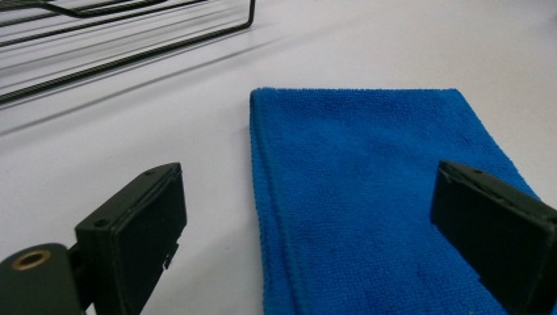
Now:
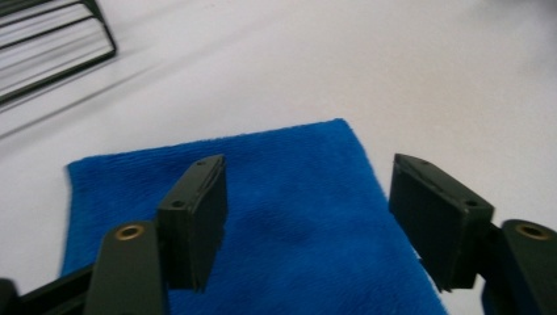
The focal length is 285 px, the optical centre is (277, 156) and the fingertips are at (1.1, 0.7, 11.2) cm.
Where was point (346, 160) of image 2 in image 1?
[463, 119]
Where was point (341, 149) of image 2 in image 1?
[459, 111]
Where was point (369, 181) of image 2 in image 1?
[486, 136]
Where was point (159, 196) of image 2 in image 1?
[316, 127]
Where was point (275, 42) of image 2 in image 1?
[377, 33]
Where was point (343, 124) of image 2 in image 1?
[457, 92]
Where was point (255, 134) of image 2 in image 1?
[390, 90]
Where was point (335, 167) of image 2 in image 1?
[456, 123]
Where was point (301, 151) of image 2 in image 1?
[427, 108]
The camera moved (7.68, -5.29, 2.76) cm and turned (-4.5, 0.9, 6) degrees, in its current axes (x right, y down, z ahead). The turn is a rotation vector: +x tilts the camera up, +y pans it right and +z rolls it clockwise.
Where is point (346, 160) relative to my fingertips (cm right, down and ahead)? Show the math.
In image 1: (463, 119)
Lens distortion: small
Corrected for the turn = (463, 119) rotated by (4.5, -0.9, -6) degrees = (454, 77)
Parallax in x = 454 - 346 = 108 px
Pixels from centre = 454 - 277 = 177 px
Depth = (focal length * move right - pixels from centre * move ahead) / parallax = (285 * 7.68 - 177 * 2.76) / 108 = (2188.8 - 488.52) / 108 = 1700.28 / 108 = 15.7 cm
Right of the camera = (x - centre x) * depth / focal length = (346 - 277) * 15.7 / 285 = 3.8 cm
Down from the camera = (y - centre y) * depth / focal length = (160 - 156) * 15.7 / 285 = 0.2 cm
From the fingertips = (right, down, depth) - fingertips = (3.8, 0.2, 15.7) - (1.1, 0.7, 11.2) = (2.7, -0.5, 4.5) cm
Between the fingers? no
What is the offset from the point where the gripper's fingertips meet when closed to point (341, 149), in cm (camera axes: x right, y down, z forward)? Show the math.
In image 1: (459, 111)
Lens distortion: small
Corrected for the turn = (459, 111) rotated by (4.5, -0.9, -6) degrees = (449, 69)
Parallax in x = 449 - 341 = 108 px
Pixels from centre = 449 - 277 = 172 px
Depth = (focal length * move right - pixels from centre * move ahead) / parallax = (285 * 7.68 - 172 * 2.76) / 108 = (2188.8 - 474.72) / 108 = 1714.08 / 108 = 15.9 cm
Right of the camera = (x - centre x) * depth / focal length = (341 - 277) * 15.9 / 285 = 3.6 cm
Down from the camera = (y - centre y) * depth / focal length = (149 - 156) * 15.9 / 285 = -0.4 cm
From the fingertips = (right, down, depth) - fingertips = (3.6, -0.4, 15.9) - (1.1, 0.7, 11.2) = (2.5, -1.1, 4.7) cm
Between the fingers? no
